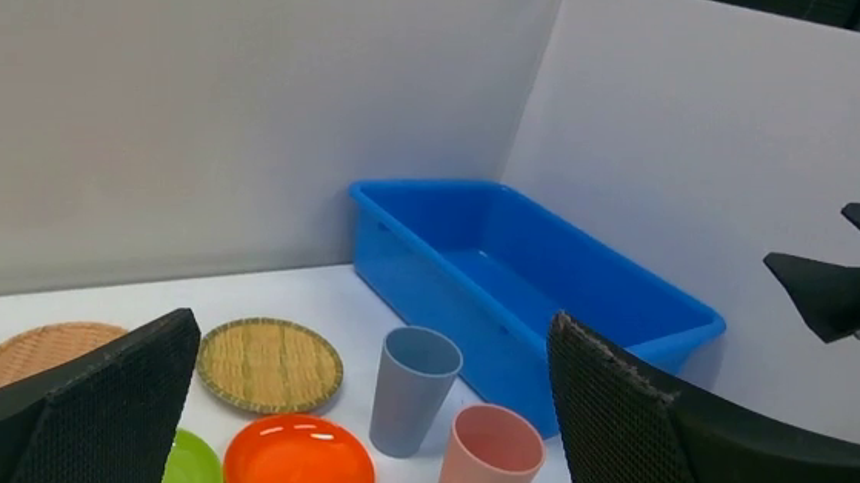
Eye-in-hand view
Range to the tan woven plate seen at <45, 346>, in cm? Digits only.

66

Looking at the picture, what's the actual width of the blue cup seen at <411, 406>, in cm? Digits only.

7

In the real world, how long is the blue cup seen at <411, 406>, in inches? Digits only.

6

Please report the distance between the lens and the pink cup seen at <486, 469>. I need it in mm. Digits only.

510

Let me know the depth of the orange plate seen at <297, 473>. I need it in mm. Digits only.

605

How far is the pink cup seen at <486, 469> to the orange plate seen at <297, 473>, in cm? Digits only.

20

